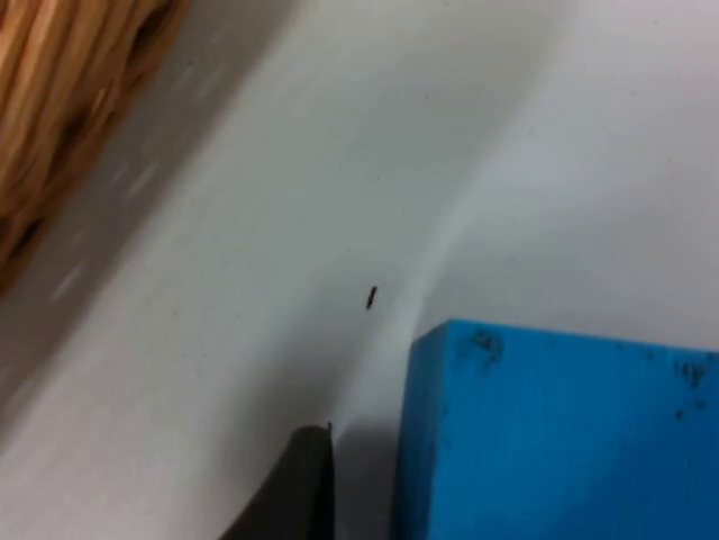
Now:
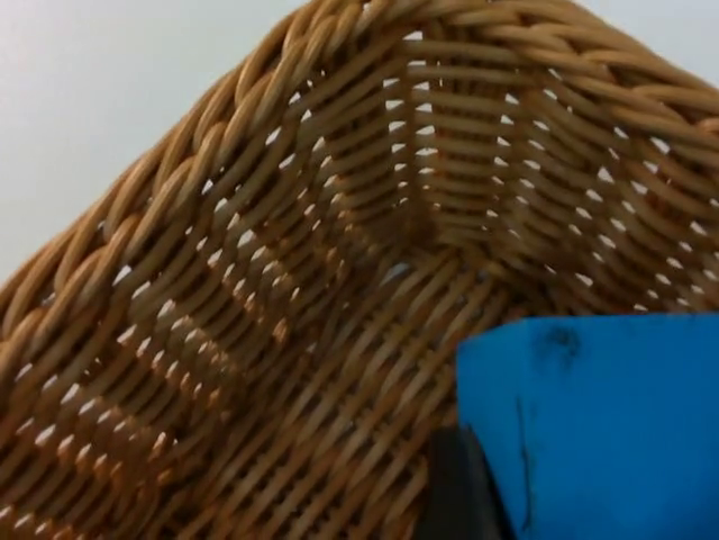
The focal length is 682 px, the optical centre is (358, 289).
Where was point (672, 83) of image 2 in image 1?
out of view
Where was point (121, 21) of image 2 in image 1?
out of view
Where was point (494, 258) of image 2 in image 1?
out of view
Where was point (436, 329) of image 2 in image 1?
out of view
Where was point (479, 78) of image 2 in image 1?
out of view
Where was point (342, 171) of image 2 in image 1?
out of view
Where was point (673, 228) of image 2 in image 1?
out of view
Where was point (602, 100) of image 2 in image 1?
out of view
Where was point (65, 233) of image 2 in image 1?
out of view
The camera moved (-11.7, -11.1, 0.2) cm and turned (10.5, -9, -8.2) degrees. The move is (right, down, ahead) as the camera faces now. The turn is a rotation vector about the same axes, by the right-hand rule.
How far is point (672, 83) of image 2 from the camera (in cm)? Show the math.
Match in image 1: out of view, so can't triangulate
Estimated depth ≈ 12.6 cm
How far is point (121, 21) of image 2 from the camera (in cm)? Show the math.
Match in image 1: out of view, so can't triangulate
Estimated depth ≈ 23.0 cm
